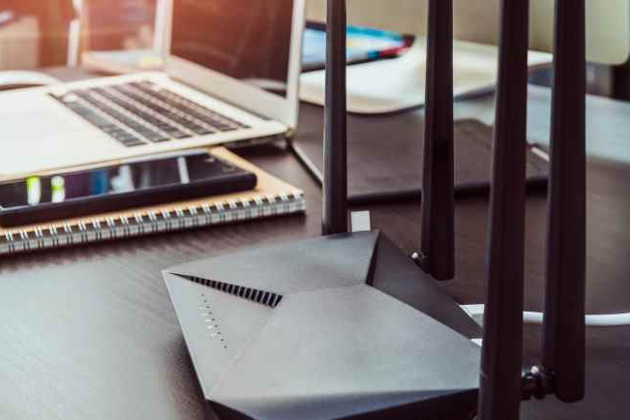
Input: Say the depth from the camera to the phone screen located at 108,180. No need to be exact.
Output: 81 cm
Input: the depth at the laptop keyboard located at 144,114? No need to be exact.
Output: 100 cm
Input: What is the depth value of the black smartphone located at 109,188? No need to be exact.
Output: 80 cm
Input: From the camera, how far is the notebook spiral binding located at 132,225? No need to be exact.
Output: 78 cm
